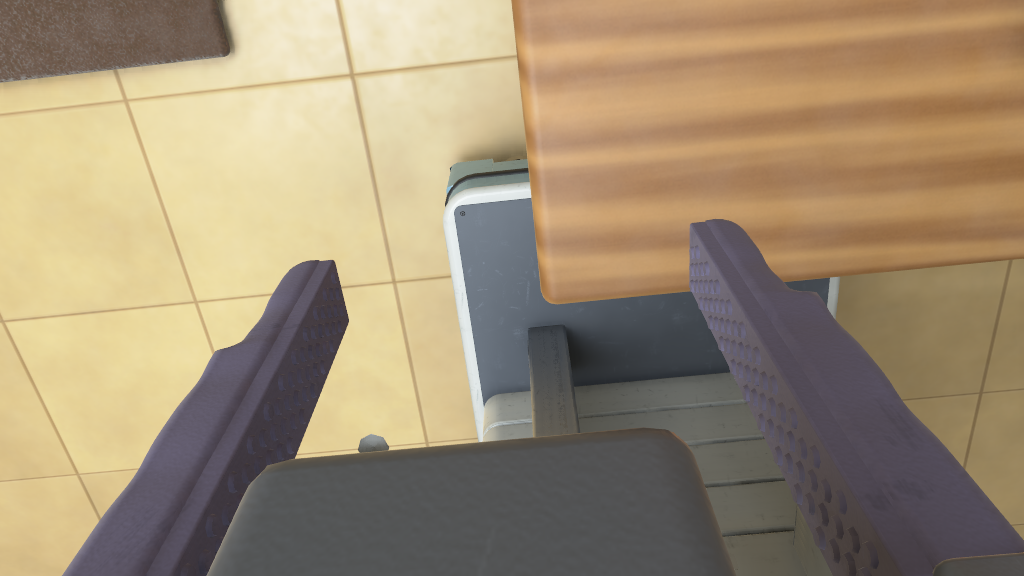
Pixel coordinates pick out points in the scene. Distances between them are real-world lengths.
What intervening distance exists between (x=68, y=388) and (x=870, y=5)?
57.93 inches

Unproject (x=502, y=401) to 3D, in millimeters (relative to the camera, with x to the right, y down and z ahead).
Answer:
(-14, 172, 1095)

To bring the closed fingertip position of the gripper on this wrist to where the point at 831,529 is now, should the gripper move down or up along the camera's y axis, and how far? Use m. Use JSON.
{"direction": "down", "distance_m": 0.034}

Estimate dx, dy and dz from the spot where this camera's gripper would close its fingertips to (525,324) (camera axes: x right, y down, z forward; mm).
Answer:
(19, 57, 894)

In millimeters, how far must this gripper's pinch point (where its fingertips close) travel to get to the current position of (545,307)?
883

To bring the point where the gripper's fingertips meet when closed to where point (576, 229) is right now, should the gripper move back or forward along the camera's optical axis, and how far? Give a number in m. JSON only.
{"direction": "forward", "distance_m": 0.289}

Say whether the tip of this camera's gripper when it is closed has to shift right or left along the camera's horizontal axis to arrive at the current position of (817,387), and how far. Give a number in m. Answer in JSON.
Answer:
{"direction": "right", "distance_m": 0.043}

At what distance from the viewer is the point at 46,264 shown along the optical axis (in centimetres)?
125.8

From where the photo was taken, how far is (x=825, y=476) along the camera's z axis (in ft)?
0.31

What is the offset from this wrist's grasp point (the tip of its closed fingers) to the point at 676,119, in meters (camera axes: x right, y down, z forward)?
(0.097, -0.096, 0.257)

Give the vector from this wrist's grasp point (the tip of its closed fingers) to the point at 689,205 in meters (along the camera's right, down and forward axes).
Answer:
(0.110, -0.048, 0.282)

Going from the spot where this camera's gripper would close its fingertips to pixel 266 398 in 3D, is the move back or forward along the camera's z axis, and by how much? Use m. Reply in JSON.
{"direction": "back", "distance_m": 0.050}

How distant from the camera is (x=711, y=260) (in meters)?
0.14

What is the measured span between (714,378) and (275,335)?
1023mm

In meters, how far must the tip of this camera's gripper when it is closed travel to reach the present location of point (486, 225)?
0.83

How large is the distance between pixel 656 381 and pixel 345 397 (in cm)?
61.7

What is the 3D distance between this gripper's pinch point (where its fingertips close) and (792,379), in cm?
7.6

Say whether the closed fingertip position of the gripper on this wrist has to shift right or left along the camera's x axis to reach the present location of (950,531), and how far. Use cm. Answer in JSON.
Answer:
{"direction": "right", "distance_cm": 4.7}

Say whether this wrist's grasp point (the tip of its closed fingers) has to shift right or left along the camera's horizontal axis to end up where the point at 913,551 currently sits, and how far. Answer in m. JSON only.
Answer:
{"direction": "right", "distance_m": 0.042}

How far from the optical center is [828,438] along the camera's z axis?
0.310ft
